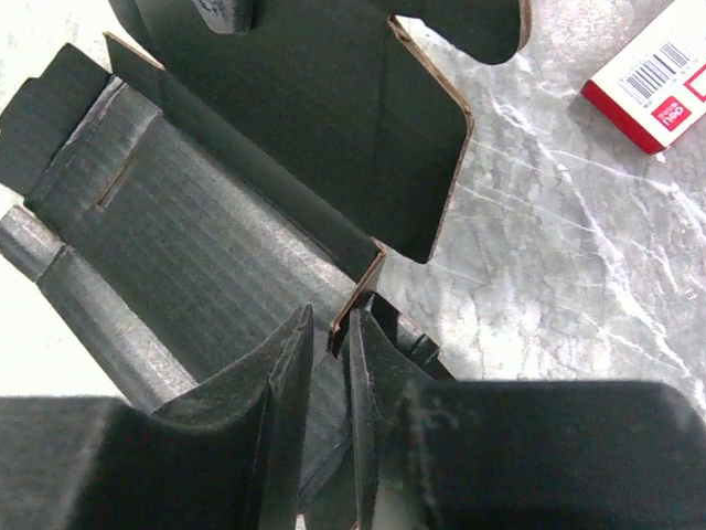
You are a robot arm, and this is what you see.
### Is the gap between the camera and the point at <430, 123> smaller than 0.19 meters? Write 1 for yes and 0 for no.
1

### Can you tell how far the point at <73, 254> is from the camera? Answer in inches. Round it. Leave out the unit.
8

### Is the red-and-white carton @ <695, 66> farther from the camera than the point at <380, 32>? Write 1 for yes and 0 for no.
1

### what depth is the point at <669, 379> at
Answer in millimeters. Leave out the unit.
184

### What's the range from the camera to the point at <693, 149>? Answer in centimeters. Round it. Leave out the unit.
19

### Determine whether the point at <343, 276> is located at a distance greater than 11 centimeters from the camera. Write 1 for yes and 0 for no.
1

